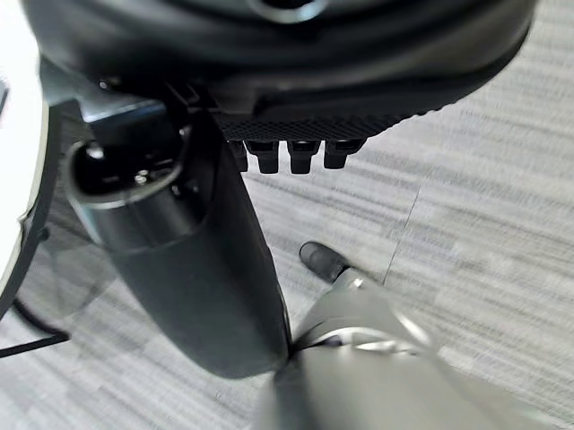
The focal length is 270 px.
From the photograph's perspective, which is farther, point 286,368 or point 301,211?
point 301,211

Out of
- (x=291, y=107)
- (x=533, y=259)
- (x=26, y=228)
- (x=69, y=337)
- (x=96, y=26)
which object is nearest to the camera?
(x=96, y=26)

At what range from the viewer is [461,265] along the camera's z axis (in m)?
0.544

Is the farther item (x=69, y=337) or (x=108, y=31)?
(x=69, y=337)

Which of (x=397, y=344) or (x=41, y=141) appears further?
(x=41, y=141)

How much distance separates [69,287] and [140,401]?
0.397m

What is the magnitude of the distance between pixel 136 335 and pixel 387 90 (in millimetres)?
854

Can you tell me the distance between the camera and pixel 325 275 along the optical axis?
23.09 inches

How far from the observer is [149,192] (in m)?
0.050

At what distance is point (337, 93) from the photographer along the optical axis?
66 millimetres

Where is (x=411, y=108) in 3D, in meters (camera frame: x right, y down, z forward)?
(0.035, -0.032, 0.076)

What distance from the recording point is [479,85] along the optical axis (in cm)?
7.1

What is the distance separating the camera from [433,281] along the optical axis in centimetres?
55.3

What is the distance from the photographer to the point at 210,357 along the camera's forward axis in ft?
0.271

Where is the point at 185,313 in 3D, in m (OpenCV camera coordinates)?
(-0.026, 0.023, 0.069)

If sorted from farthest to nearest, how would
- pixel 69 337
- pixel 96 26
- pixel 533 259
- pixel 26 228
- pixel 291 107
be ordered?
pixel 69 337 > pixel 533 259 > pixel 26 228 > pixel 291 107 > pixel 96 26

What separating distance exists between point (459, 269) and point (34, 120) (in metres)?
0.772

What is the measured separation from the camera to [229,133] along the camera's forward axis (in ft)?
0.270

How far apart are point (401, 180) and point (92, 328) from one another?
2.978 ft

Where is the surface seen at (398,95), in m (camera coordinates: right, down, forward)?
(0.028, -0.033, 0.069)

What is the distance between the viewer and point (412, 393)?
100 millimetres

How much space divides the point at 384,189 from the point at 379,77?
22.33 inches

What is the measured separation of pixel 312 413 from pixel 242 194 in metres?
0.075
